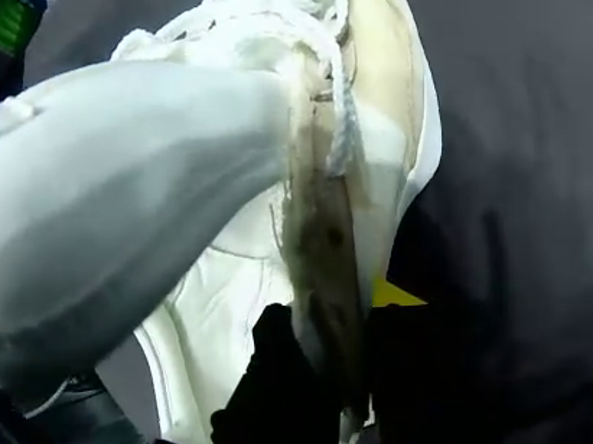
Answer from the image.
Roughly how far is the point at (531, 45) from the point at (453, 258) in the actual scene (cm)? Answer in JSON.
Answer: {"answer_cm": 17.1}
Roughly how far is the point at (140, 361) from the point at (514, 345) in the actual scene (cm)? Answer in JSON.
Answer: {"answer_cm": 32.9}
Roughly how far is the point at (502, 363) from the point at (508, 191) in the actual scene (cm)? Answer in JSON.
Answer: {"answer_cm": 12.3}
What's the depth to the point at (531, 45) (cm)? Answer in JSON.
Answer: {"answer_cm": 14.7}
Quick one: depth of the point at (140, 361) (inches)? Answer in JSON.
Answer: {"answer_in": 10.5}
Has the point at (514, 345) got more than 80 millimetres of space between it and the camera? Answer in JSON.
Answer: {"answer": true}
